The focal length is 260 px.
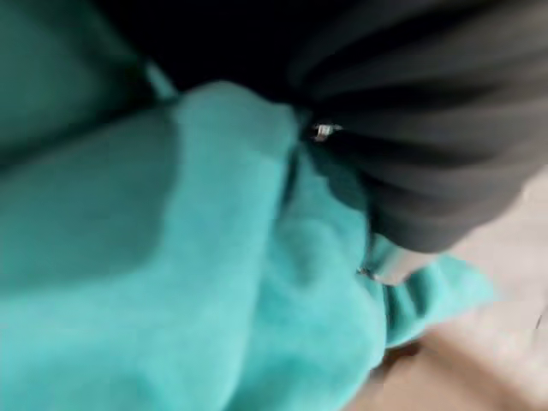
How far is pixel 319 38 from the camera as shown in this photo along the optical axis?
0.08 m

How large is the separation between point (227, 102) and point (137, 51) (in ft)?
0.12

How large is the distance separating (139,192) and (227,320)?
3.7 cm

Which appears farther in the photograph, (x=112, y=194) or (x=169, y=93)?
(x=169, y=93)

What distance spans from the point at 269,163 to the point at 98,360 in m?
0.06

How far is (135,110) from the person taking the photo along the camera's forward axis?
79 millimetres

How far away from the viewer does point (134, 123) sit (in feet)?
0.22

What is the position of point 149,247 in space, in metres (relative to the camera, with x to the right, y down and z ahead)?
(-0.029, 0.007, 0.057)

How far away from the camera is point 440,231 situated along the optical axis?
3.47 inches

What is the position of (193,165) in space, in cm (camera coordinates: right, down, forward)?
(-2.3, -1.2, 6.7)

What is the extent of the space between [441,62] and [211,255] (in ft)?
0.27

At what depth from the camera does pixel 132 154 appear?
0.06 metres

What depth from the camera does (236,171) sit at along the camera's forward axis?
0.07 m

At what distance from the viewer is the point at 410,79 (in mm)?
80

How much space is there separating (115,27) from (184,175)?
57mm

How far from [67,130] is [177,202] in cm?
4.6

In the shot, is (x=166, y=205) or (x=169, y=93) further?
(x=169, y=93)

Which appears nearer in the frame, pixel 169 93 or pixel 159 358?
pixel 159 358

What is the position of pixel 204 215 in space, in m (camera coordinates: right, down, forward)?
(-0.019, 0.000, 0.065)

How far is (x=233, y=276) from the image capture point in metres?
0.07

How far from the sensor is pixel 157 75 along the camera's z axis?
86mm
